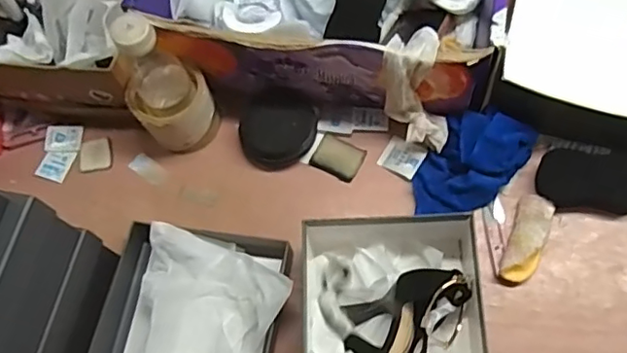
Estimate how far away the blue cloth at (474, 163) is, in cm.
67.4
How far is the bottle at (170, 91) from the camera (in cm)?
64.5
